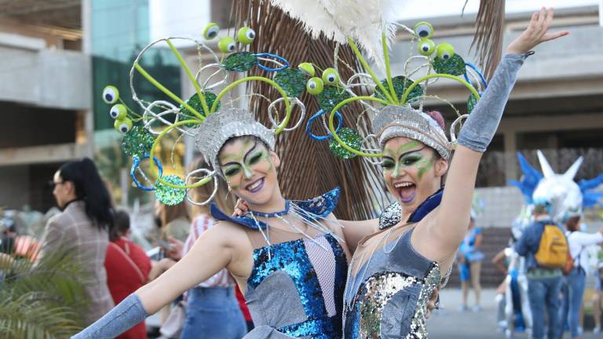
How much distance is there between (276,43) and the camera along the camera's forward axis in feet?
12.2

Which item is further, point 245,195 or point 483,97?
point 245,195

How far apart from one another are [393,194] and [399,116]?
0.25 metres

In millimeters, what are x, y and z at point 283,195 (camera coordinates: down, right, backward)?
(116, -84, -3803)

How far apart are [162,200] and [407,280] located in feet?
3.00

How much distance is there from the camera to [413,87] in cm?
272

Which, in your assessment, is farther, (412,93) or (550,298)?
(550,298)

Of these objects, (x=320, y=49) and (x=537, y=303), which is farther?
(x=537, y=303)

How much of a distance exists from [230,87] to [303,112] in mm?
274

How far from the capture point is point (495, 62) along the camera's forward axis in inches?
122

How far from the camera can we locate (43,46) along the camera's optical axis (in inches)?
841

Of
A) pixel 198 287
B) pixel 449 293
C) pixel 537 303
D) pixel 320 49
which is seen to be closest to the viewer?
pixel 320 49

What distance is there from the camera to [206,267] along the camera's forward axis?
2658mm

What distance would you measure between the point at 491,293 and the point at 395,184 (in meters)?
11.5

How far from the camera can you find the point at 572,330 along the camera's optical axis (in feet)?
27.4

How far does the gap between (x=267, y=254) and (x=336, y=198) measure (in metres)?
0.41

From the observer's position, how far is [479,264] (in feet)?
36.3

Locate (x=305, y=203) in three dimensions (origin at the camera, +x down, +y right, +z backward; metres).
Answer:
(0.12, 0.02, -3.00)

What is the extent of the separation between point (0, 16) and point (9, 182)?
5515 millimetres

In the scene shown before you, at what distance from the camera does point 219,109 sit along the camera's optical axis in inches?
114

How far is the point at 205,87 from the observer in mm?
2939

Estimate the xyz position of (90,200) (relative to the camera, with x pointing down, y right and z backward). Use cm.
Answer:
(18, -121, -481)

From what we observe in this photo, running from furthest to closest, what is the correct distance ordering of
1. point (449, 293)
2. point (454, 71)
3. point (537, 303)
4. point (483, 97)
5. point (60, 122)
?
1. point (60, 122)
2. point (449, 293)
3. point (537, 303)
4. point (454, 71)
5. point (483, 97)
